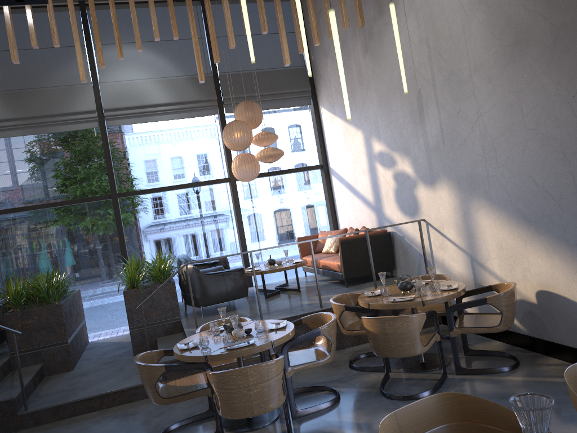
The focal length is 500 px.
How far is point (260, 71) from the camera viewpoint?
931cm

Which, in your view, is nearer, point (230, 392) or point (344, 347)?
point (230, 392)

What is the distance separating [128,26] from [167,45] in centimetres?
72

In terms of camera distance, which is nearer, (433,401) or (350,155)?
(433,401)

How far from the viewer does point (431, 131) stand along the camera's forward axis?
6.09 metres

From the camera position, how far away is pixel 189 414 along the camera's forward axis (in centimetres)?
483

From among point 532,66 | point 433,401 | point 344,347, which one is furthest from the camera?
point 344,347

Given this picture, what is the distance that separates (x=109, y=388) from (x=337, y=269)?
3.54 meters

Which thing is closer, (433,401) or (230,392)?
(433,401)

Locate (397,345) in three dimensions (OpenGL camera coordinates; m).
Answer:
(0.93, -1.10, -4.28)

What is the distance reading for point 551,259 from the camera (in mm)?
4589

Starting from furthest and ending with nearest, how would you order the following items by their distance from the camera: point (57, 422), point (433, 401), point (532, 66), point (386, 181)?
1. point (386, 181)
2. point (57, 422)
3. point (532, 66)
4. point (433, 401)

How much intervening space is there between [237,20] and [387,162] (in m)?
4.20

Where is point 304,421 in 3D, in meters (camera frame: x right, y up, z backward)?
(0.14, -1.74, -4.25)

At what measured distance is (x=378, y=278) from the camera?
768cm

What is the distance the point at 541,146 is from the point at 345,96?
182 cm

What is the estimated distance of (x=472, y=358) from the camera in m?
5.09

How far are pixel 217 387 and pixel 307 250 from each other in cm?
580

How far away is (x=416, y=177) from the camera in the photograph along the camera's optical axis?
661 centimetres

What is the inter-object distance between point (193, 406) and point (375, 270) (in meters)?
3.46

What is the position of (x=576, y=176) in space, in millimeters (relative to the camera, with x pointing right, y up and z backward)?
(2413, 333, -4183)

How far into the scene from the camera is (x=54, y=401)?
5.38m

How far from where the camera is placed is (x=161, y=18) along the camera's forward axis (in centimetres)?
888
